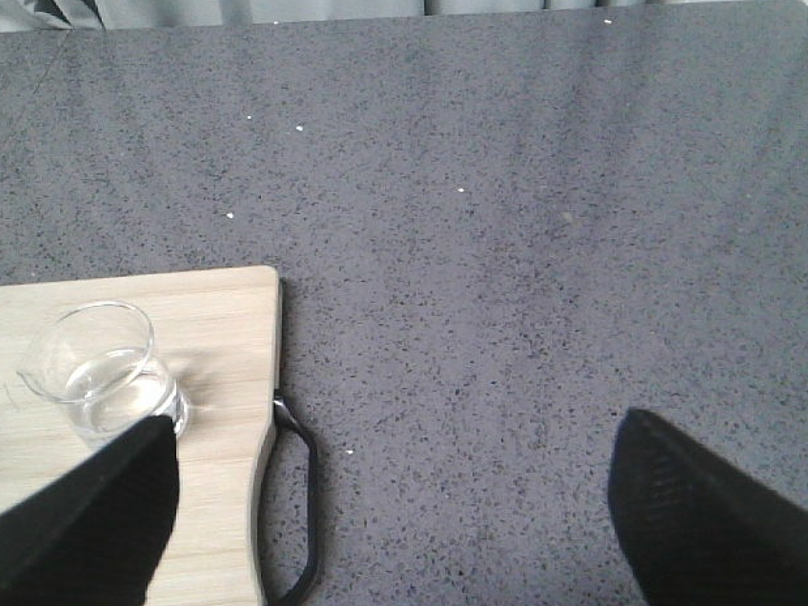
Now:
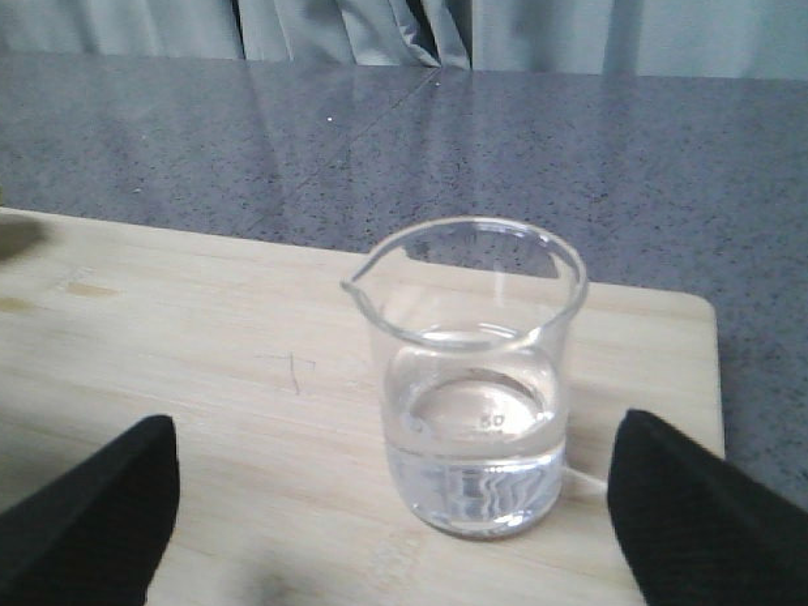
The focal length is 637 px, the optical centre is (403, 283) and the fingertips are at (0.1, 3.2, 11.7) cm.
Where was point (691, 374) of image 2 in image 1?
[259, 325]
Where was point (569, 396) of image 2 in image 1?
[191, 362]
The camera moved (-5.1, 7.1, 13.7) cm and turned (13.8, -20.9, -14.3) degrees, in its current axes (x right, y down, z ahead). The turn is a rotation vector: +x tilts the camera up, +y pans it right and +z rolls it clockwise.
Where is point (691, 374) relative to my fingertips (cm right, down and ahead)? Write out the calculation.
Match in image 1: (259, 325)
Lens distortion: small
Without the rotation = (259, 325) rotated by (-13.8, 20.9, 14.3) degrees = (466, 474)
Parallax in x = 466 - 691 = -225 px
Pixels from centre = 466 - 403 = 63 px
Depth = (focal length * move right - pixels from centre * move ahead) / parallax = (637 * (-5.1) - 63 * 13.7) / (-225) = (-3248.7 - 863.1) / (-225) = -4111.8 / (-225) = 18.3 cm
Right of the camera = (x - centre x) * depth / focal length = (691 - 403) * 18.3 / 637 = 8.3 cm
Down from the camera = (y - centre y) * depth / focal length = (374 - 283) * 18.3 / 637 = 2.6 cm
Offset = (right, down, depth) - fingertips = (8.3, 2.6, 18.3) - (0.1, 3.2, 11.7) = (8.2, -0.6, 6.6) cm
If I closed now, would that point be between the fingertips? no
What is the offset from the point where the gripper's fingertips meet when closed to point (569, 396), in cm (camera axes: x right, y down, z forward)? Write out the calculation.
Match in image 1: (191, 362)
Lens distortion: small
Without the rotation = (191, 362) rotated by (-13.8, 20.9, 14.3) degrees = (393, 489)
Parallax in x = 393 - 569 = -176 px
Pixels from centre = 393 - 403 = -10 px
Depth = (focal length * move right - pixels from centre * move ahead) / parallax = (637 * (-5.1) - (-10) * 13.7) / (-176) = (-3248.7 - (-137)) / (-176) = -3111.7 / (-176) = 17.7 cm
Right of the camera = (x - centre x) * depth / focal length = (569 - 403) * 17.7 / 637 = 4.6 cm
Down from the camera = (y - centre y) * depth / focal length = (396 - 283) * 17.7 / 637 = 3.1 cm
Offset = (right, down, depth) - fingertips = (4.6, 3.1, 17.7) - (0.1, 3.2, 11.7) = (4.5, -0.1, 6.0) cm
If I closed now, would that point be between the fingertips? no
